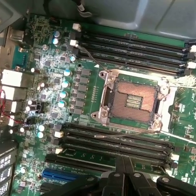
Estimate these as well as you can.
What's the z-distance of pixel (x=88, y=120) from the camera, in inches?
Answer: I'd say 8.6 in.
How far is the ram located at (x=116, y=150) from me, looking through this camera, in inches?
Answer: The camera is 8.3 in from the ram located at (x=116, y=150).
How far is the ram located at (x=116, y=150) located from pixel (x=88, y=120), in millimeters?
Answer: That's roughly 53 mm.
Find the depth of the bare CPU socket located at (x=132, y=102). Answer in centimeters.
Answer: It's about 21.2 cm away.
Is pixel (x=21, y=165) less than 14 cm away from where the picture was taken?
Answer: No.
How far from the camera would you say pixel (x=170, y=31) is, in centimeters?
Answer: It's roughly 19.1 cm from the lens.
